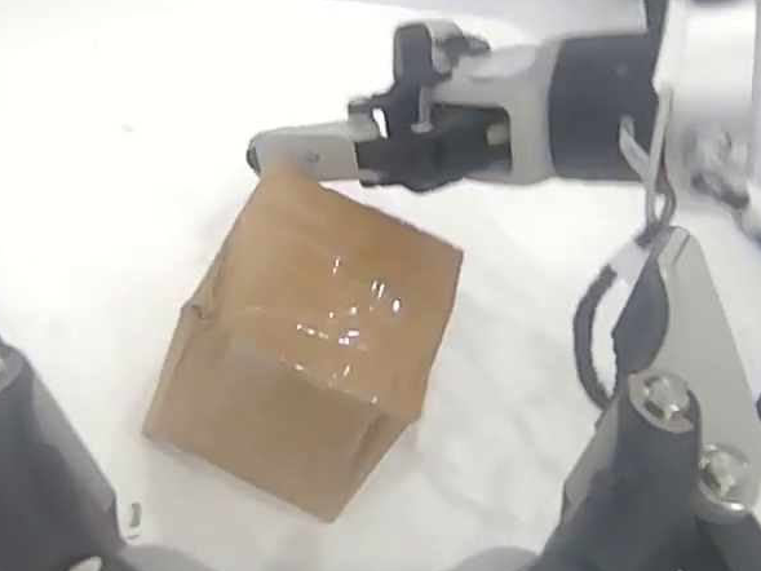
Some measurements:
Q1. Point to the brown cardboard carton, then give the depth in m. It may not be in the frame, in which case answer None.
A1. (x=308, y=348), 0.179 m

